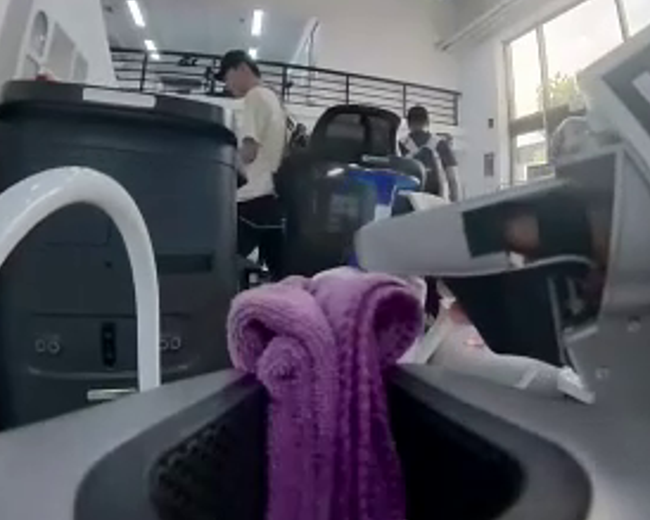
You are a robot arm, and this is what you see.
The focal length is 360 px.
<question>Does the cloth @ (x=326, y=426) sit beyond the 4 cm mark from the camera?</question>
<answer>yes</answer>
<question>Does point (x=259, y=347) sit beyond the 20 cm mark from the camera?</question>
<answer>no</answer>
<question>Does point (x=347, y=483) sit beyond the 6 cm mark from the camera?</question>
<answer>yes</answer>
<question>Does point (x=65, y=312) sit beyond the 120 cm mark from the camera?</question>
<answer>no</answer>
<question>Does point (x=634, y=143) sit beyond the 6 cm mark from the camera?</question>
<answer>yes</answer>
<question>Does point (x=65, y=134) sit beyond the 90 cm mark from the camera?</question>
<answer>no</answer>
